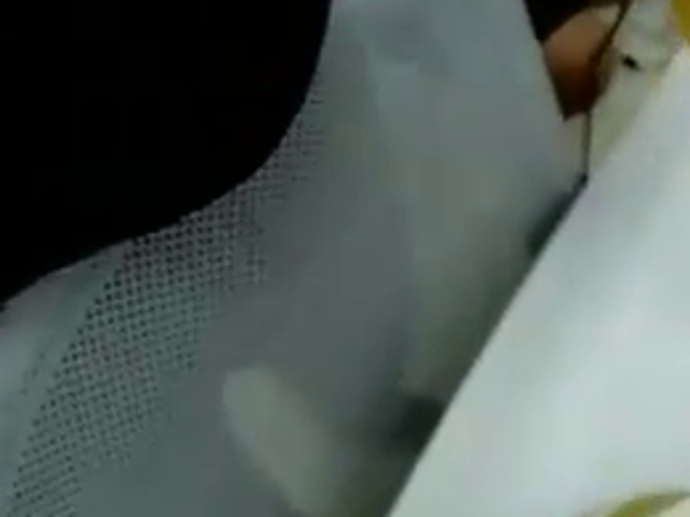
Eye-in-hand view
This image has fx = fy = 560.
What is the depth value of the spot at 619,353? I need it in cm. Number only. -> 24.4
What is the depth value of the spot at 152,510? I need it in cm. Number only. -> 19.7
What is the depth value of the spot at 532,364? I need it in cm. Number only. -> 25.3
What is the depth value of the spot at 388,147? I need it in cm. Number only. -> 22.1
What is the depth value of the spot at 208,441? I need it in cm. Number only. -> 20.8
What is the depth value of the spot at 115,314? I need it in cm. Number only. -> 17.8
